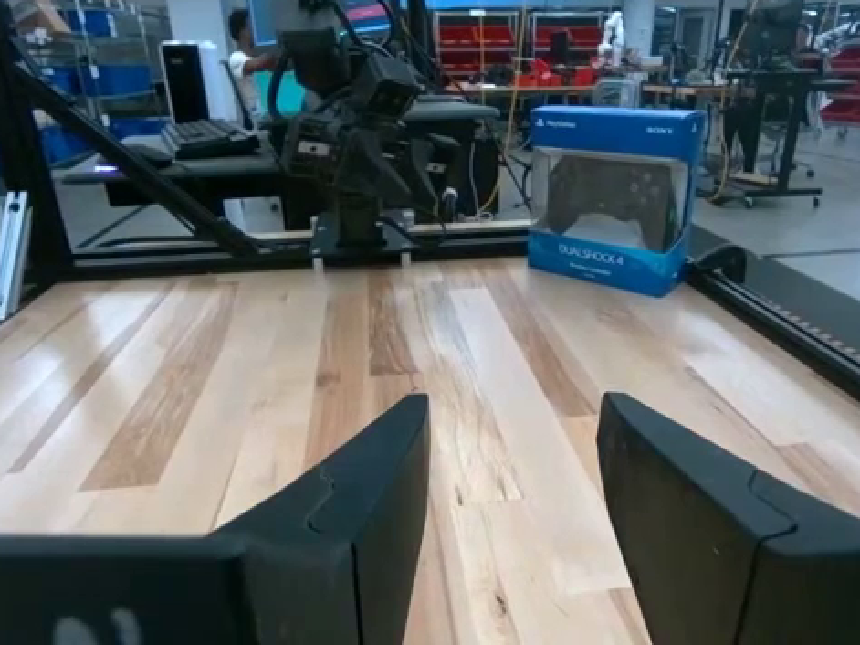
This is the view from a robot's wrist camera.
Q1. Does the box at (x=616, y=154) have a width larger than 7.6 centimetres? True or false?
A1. true

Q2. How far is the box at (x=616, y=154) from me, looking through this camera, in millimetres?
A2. 623 millimetres

